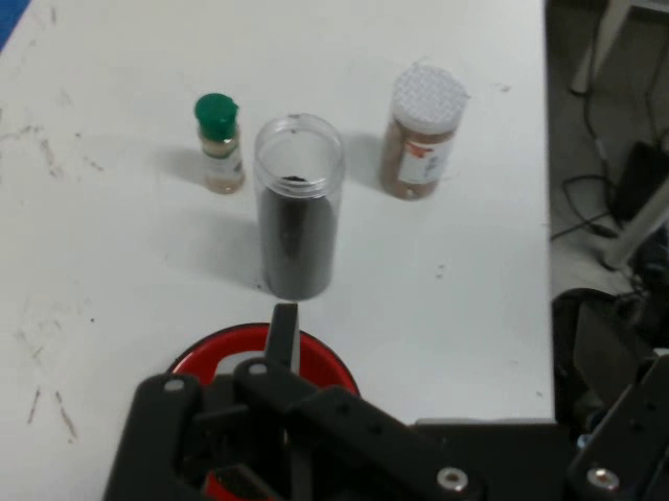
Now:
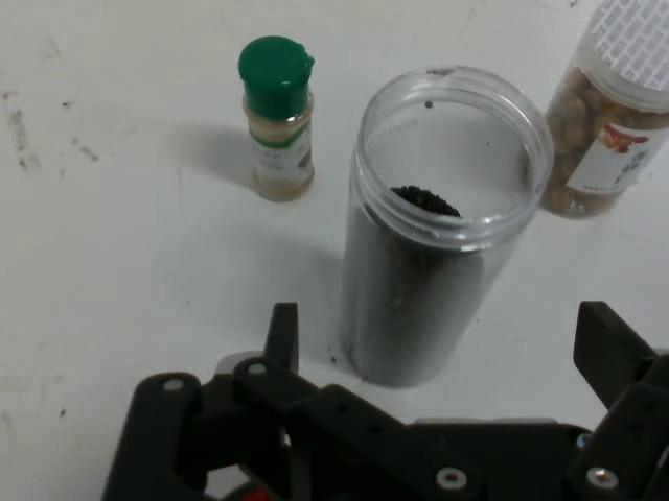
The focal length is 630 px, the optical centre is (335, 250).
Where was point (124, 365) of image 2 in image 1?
[128, 294]
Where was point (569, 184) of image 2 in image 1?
[400, 178]
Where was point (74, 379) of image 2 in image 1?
[97, 302]
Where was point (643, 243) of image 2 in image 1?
[449, 214]
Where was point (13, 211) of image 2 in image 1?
[48, 204]
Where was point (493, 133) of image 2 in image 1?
[321, 145]
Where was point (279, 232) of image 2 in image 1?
[223, 213]
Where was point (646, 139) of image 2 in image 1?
[432, 149]
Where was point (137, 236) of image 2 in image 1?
[131, 217]
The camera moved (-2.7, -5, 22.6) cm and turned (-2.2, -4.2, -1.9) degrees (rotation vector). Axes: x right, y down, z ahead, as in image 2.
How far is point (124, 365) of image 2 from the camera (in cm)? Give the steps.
Match in image 1: (128, 294)
Lens distortion: small
With the camera's turn undone = (128, 294) rotated by (2.2, 4.2, 1.9) degrees = (177, 263)
Parallax in y = 263 - 365 = -102 px
Pixels from centre = 263 - 250 = 13 px
Depth = (focal length * move down - pixels from centre * move ahead) / parallax = (630 * (-5) - 13 * 22.6) / (-102) = (-3150 - 293.8) / (-102) = -3443.8 / (-102) = 33.8 cm
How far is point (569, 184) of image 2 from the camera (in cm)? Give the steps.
Match in image 1: (400, 178)
Lens distortion: small
With the camera's turn undone = (400, 178) rotated by (2.2, 4.2, 1.9) degrees = (450, 155)
Parallax in x = 450 - 569 = -119 px
Pixels from centre = 450 - 335 = 115 px
Depth = (focal length * move right - pixels from centre * move ahead) / parallax = (630 * (-2.7) - 115 * 22.6) / (-119) = (-1701 - 2599) / (-119) = -4300 / (-119) = 36.1 cm
